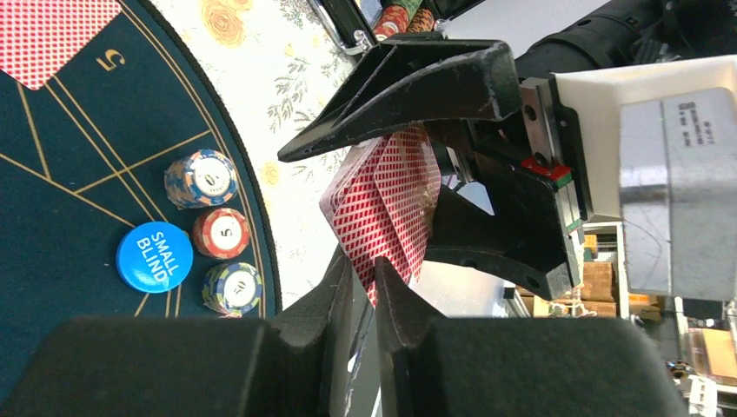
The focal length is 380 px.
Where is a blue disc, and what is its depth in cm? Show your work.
Pixel: (155, 254)
Edge pixels: (154, 221), (154, 293)
Span in the image = 293 - 221 = 72 px
Real span ≈ 4.9 cm
Distance = focal length * real span / span in the image = 380 * 4.9 / 72 = 25.9 cm
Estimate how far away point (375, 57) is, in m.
0.18
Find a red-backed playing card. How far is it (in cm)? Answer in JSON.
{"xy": [47, 26], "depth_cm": 22.6}
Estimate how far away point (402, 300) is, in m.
0.10
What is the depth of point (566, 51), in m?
0.16
